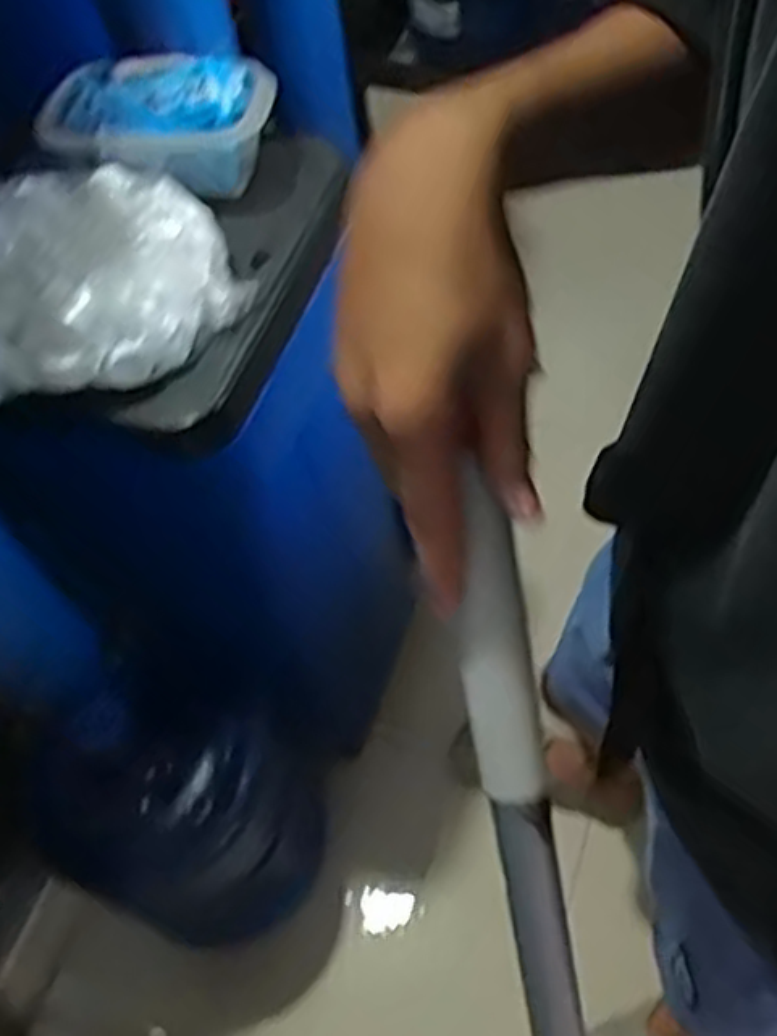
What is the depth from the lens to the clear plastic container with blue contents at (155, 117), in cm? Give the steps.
Edge pixels: (46, 98), (256, 163)
Actual size across the line of sight ≈ 18.3 cm
Size in the image = √((256 − 46)² + (163 − 98)²) = 220 px
Focal length ≈ 990 px
Distance = focal length × actual size / size in the image = 990 × 18.3 / 220 = 82.3 cm
